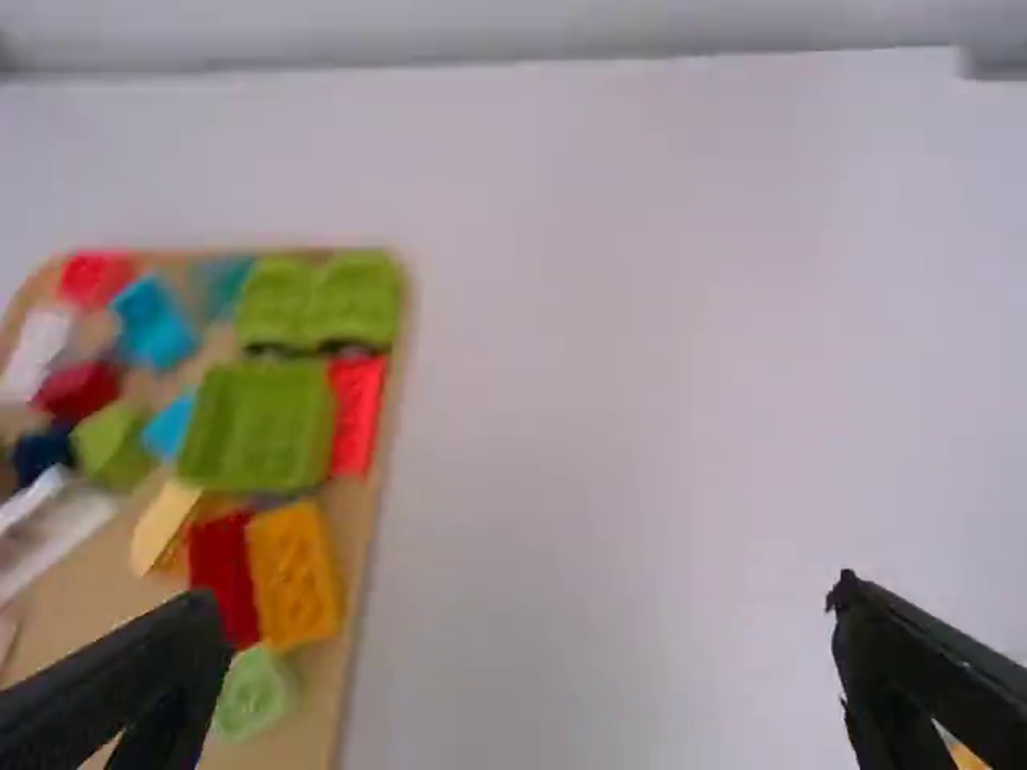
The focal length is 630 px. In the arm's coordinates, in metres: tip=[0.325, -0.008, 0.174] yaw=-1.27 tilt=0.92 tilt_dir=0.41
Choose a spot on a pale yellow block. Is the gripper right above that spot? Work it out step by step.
Pale yellow block: pixel (166, 517)
Going straight down, the gripper lands at: (597, 668)
Error right in the picture ≈ -0.204 m
Error up in the picture ≈ 0.068 m
Picture right, in the arm's axes = (cos(yaw), sin(yaw)) = (cos(-1.27), sin(-1.27)) = (0.296, -0.955)
Picture up, in the arm's axes = (-sin(yaw), cos(yaw)) = (0.955, 0.296)
Move = error right * picture right + error up * picture up = -0.204 * (0.296, -0.955) + 0.068 * (0.955, 0.296) = (0.005, 0.215) m
Goal = tip + move = (0.325, -0.008) + (0.005, 0.215) = (0.330, 0.207) m
Length of the move = sqrt(0.005^2 + 0.215^2) = 0.215 m
Lined up (within 0.02 m)? 0.215 >= 0.02, so no
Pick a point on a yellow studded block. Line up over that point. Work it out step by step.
Yellow studded block: pixel (286, 538)
Going straight down, the gripper lands at: (597, 668)
Error right in the picture ≈ -0.145 m
Error up in the picture ≈ 0.059 m
Picture right, in the arm's axes = (cos(yaw), sin(yaw)) = (cos(-1.27), sin(-1.27)) = (0.296, -0.955)
Picture up, in the arm's axes = (-sin(yaw), cos(yaw)) = (0.955, 0.296)
Move = error right * picture right + error up * picture up = -0.145 * (0.296, -0.955) + 0.059 * (0.955, 0.296) = (0.013, 0.156) m
Goal = tip + move = (0.325, -0.008) + (0.013, 0.156) = (0.338, 0.148) m
Length of the move = sqrt(0.013^2 + 0.156^2) = 0.157 m
Lined up before the move (within 0.02 m)? 0.157 >= 0.02, so no
